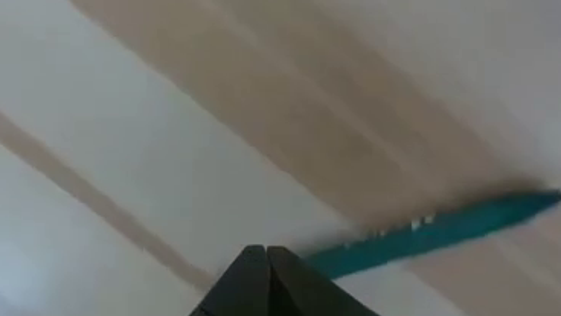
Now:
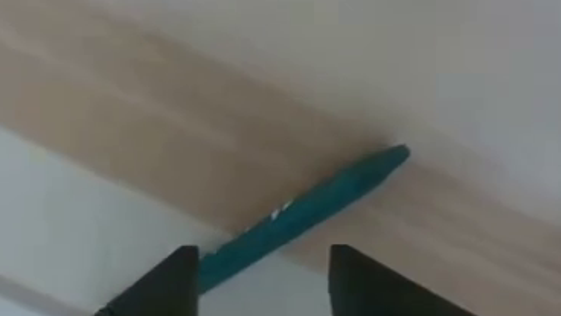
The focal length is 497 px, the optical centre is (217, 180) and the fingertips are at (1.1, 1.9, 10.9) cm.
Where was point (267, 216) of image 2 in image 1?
[407, 225]
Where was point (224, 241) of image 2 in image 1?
[356, 240]
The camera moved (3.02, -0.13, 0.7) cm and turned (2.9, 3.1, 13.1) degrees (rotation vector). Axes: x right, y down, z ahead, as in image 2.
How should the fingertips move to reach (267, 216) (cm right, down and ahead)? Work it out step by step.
Same point in image 1: (407, 225)
Lens distortion: small
Without the rotation = (407, 225) rotated by (-2.9, -3.1, -13.1) degrees = (386, 209)
Shift in x = 386 - 267 = 119 px
Pixels from centre = 386 - 217 = 169 px
Depth = (focal length * move right - pixels from centre * move ahead) / shift = (497 * 3.02 - 169 * 0.7) / 119 = (1500.94 - 118.3) / 119 = 1382.64 / 119 = 11.6 cm
Right of the camera = (x - centre x) * depth / focal length = (267 - 217) * 11.6 / 497 = 1.2 cm
Down from the camera = (y - centre y) * depth / focal length = (216 - 180) * 11.6 / 497 = 0.8 cm
From the fingertips = (right, down, depth) - fingertips = (1.2, 0.8, 11.6) - (1.1, 1.9, 10.9) = (0.1, -1.1, 0.7) cm
Between the fingers? maybe
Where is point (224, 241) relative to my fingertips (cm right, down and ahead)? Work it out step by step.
Same point in image 1: (356, 240)
Lens distortion: small
Without the rotation = (356, 240) rotated by (-2.9, -3.1, -13.1) degrees = (341, 235)
Shift in x = 341 - 224 = 117 px
Pixels from centre = 341 - 217 = 124 px
Depth = (focal length * move right - pixels from centre * move ahead) / shift = (497 * 3.02 - 124 * 0.7) / 117 = (1500.94 - 86.8) / 117 = 1414.14 / 117 = 12.1 cm
Right of the camera = (x - centre x) * depth / focal length = (224 - 217) * 12.1 / 497 = 0.2 cm
Down from the camera = (y - centre y) * depth / focal length = (241 - 180) * 12.1 / 497 = 1.5 cm
From the fingertips = (right, down, depth) - fingertips = (0.2, 1.5, 12.1) - (1.1, 1.9, 10.9) = (-0.9, -0.4, 1.2) cm
Between the fingers? maybe
